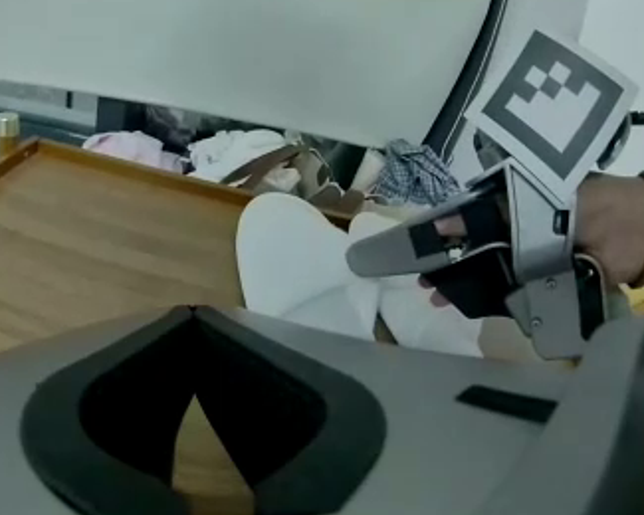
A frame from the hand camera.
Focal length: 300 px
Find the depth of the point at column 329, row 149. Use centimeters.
roughly 90.0cm
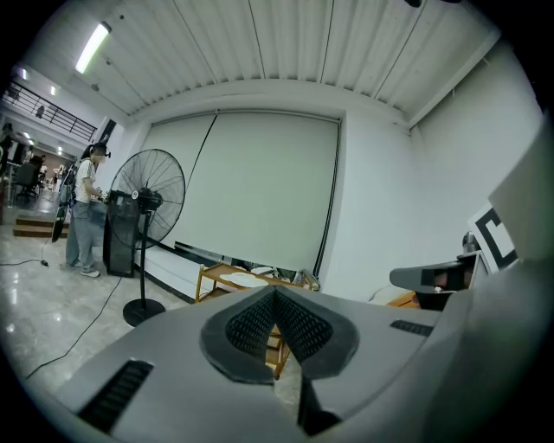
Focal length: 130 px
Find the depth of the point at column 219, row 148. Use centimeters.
roughly 144.7cm
